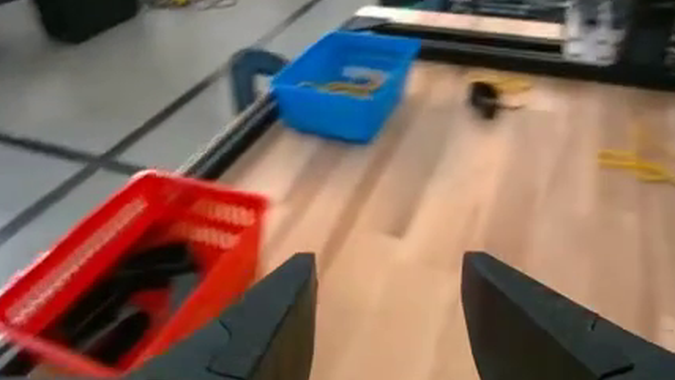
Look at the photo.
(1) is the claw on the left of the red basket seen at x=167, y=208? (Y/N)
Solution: N
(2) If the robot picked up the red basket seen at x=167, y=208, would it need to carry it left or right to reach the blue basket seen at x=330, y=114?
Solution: right
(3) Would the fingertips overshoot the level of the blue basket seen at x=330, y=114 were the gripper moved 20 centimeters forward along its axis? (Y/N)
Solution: N
